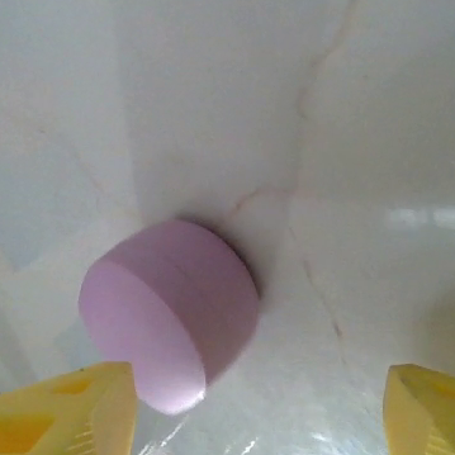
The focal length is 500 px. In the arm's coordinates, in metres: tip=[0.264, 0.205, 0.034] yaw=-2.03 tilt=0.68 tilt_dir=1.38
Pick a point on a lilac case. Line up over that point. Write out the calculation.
Lilac case: at (174, 314)
Going straight down, the gripper lands at: (324, 316)
Gap right in the image ~ -0.021 m
Gap up in the image ~ 0.008 m
Image right, in the arm's axes = (cos(yaw), sin(yaw)) = (cos(-2.03), sin(-2.03)) = (-0.443, -0.896)
Image up, in the arm's axes = (-sin(yaw), cos(yaw)) = (0.896, -0.443)
Move = gap right * image right + gap up * image up = -0.021 * (-0.443, -0.896) + 0.008 * (0.896, -0.443) = (0.016, 0.015) m
Target = tip + move = (0.264, 0.205) + (0.016, 0.015) = (0.280, 0.220) m
Distance to move = sqrt(0.016**2 + 0.015**2) = 0.022 m
Lined up already (within 0.02 m)? 0.022 >= 0.02, so no
